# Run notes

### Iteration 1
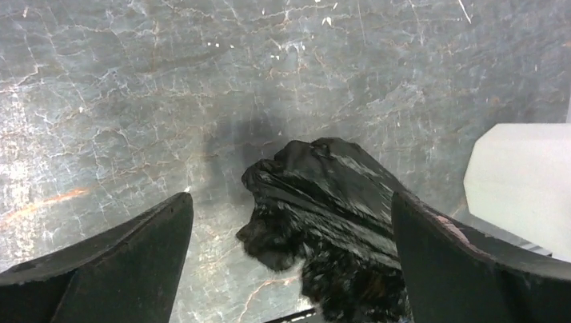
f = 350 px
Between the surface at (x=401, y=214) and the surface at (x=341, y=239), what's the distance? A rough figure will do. A string stretched from the surface at (x=401, y=214) to the surface at (x=341, y=239) would measure 6 in.

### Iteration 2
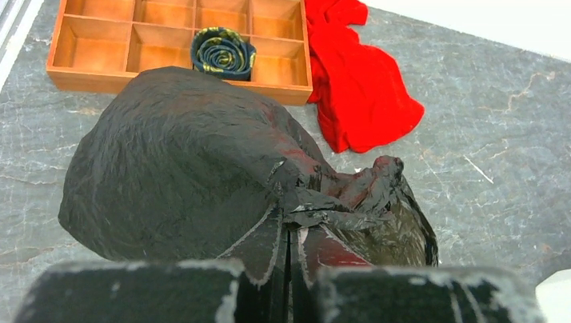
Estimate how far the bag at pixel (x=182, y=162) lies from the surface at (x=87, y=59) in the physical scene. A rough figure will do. Going straight from the surface at (x=87, y=59) to the bag at pixel (x=182, y=162) covers 16 in.
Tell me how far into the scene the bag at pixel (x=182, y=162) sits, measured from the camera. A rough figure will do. The distance between the lens and the bag at pixel (x=182, y=162) is 7 in.
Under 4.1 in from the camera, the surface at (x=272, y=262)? Yep

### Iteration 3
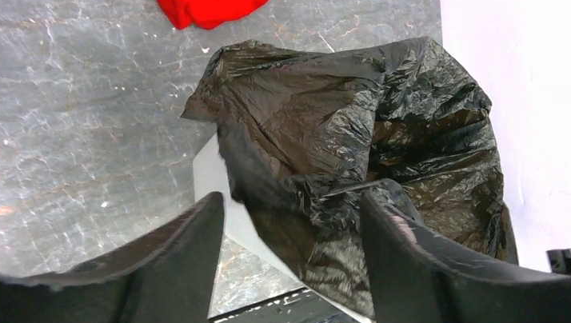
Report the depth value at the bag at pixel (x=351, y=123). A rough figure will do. The camera depth at the bag at pixel (x=351, y=123) is 8 in.
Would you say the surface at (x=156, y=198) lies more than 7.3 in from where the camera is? Yep
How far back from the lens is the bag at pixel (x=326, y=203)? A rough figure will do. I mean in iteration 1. The camera depth at the bag at pixel (x=326, y=203) is 11 in.
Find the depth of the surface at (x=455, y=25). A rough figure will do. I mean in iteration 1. The surface at (x=455, y=25) lies at roughly 18 in from the camera.
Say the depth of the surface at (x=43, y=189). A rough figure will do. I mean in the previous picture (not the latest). Along the camera's viewing axis, the surface at (x=43, y=189) is 17 in out.
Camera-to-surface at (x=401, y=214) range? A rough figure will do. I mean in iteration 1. The camera sees the surface at (x=401, y=214) at a depth of 5 in.
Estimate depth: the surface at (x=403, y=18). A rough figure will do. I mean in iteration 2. The surface at (x=403, y=18) has a depth from the camera of 27 in.
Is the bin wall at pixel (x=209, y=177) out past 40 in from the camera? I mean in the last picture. Nope
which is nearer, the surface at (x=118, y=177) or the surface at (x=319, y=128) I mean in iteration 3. In the depth comparison of the surface at (x=118, y=177) and the surface at (x=319, y=128), the closer one is the surface at (x=319, y=128).
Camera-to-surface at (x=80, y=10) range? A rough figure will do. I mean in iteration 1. The surface at (x=80, y=10) lies at roughly 10 in from the camera.
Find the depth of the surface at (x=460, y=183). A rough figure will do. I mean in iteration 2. The range from the camera to the surface at (x=460, y=183) is 22 in.
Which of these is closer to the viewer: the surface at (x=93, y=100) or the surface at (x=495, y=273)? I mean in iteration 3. Comparing the surface at (x=93, y=100) and the surface at (x=495, y=273), the smaller distance from the camera belongs to the surface at (x=495, y=273).
